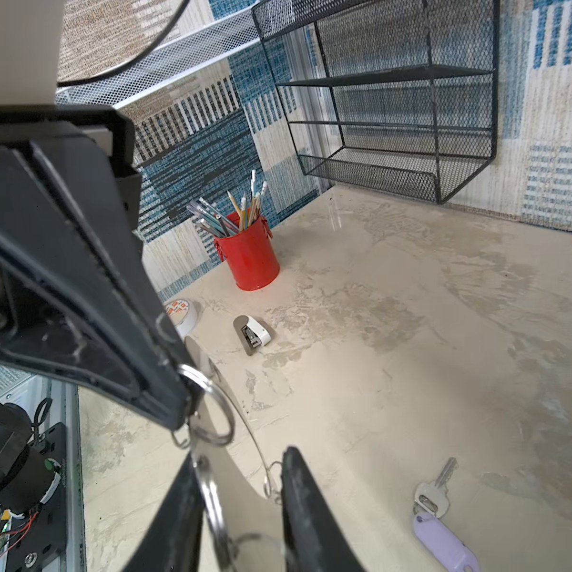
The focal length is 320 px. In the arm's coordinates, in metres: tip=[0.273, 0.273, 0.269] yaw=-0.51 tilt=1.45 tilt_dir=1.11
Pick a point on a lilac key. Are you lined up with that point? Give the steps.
Lilac key: pixel (440, 535)
Where the gripper would land, going straight down: (247, 466)
Error right in the image ≈ 0.072 m
Error up in the image ≈ 0.060 m (as if seen from straight overhead; perspective puts the point's pixel below the landing spot)
Image right, in the arm's axes = (cos(yaw), sin(yaw)) = (cos(-0.51), sin(-0.51)) = (0.873, -0.488)
Image up, in the arm's axes = (-sin(yaw), cos(yaw)) = (0.488, 0.873)
Move = error right * image right + error up * image up = 0.072 * (0.873, -0.488) + 0.060 * (0.488, 0.873) = (0.092, 0.017) m
Target = tip + move = (0.273, 0.273) + (0.092, 0.017) = (0.365, 0.290) m
Distance to move = sqrt(0.092^2 + 0.017^2) = 0.094 m
Lined up (within 0.02 m)? 0.094 >= 0.02, so no
